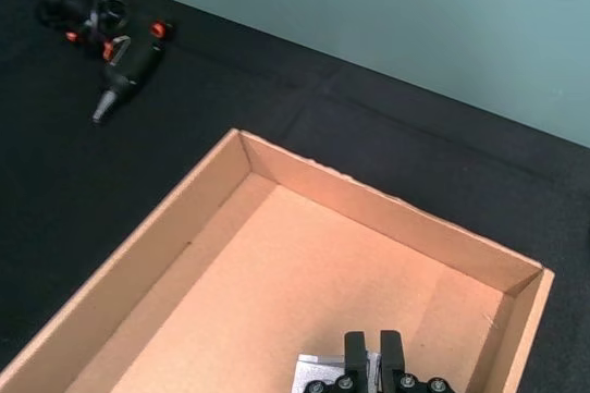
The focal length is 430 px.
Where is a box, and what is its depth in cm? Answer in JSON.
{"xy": [270, 255], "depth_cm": 26.4}
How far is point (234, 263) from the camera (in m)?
0.261
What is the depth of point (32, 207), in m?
0.291
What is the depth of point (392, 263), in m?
0.259
